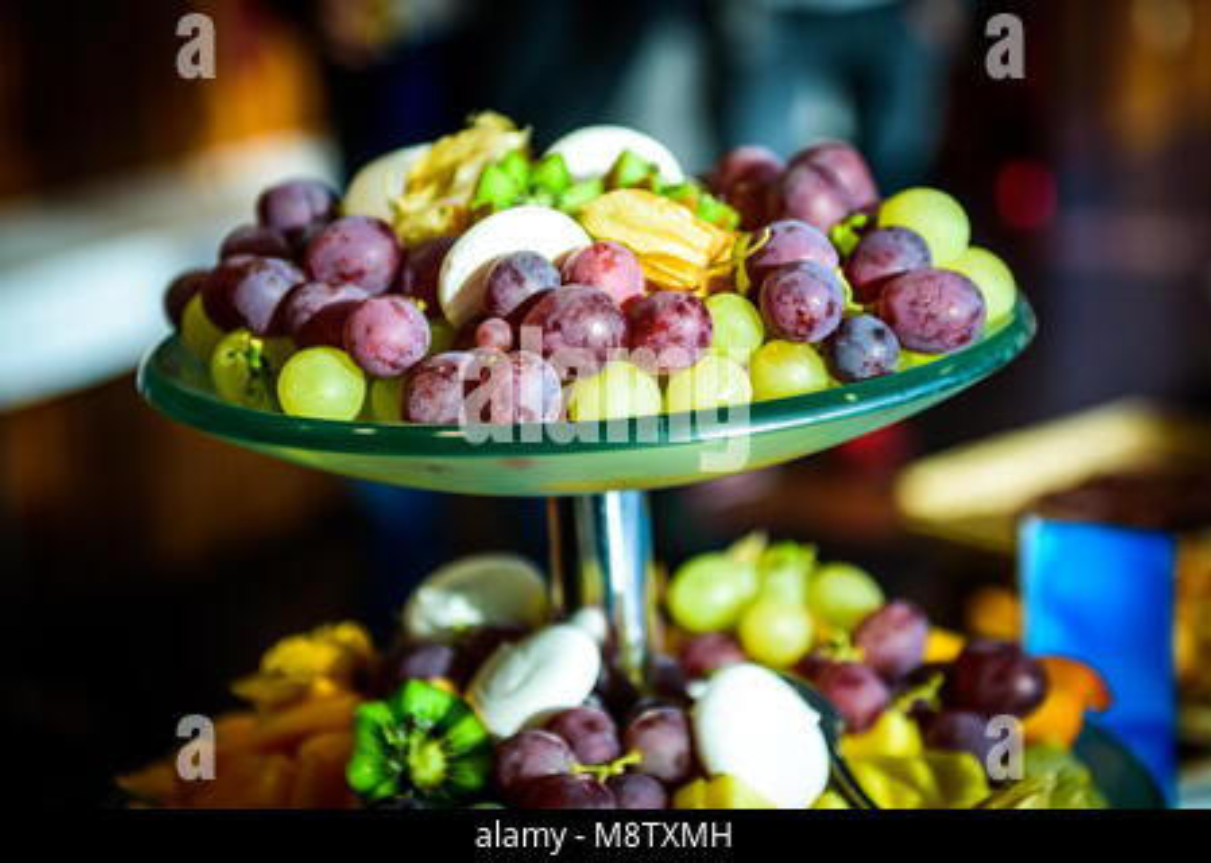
1. To pick up the purple grape seen at <575, 327>, how wide is it across, in cm?
2.6cm.
2. The blue object seen at <1109, 624> less wide than 4cm?
Nope.
3. Say the depth of the tiered glass stand seen at <583, 462>. (in cm)
49.3cm.
